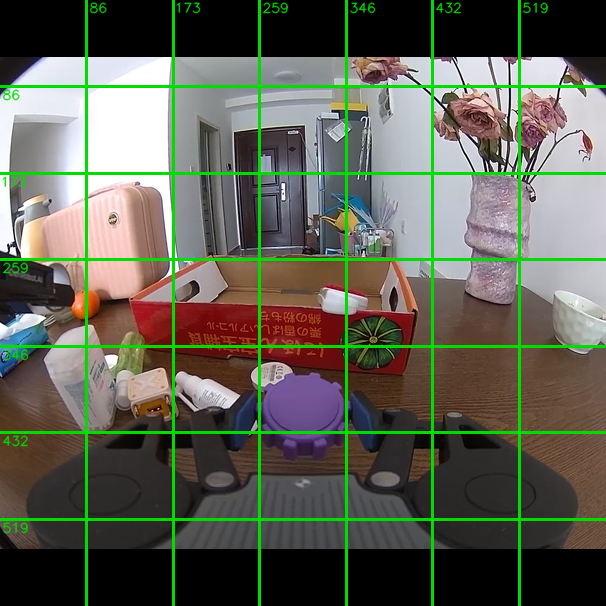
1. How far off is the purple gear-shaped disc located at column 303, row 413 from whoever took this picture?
approx. 4.9 in
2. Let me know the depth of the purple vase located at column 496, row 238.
approx. 15.2 in
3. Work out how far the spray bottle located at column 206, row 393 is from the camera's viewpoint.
approx. 8.5 in
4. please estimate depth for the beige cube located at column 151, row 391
approx. 8.2 in
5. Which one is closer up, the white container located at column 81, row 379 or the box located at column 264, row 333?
the white container
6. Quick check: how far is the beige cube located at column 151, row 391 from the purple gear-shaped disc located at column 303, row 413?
approx. 6.0 in
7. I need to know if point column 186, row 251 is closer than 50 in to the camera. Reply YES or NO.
NO
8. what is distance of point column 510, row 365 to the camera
approx. 10.7 in
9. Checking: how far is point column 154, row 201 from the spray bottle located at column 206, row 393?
approx. 19.1 in
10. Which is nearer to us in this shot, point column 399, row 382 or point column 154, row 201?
point column 399, row 382
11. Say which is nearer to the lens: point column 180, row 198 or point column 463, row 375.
point column 463, row 375
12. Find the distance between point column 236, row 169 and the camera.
approx. 159.2 in
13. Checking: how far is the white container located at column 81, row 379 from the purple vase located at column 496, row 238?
approx. 23.3 in
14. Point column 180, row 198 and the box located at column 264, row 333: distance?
approx. 115.5 in
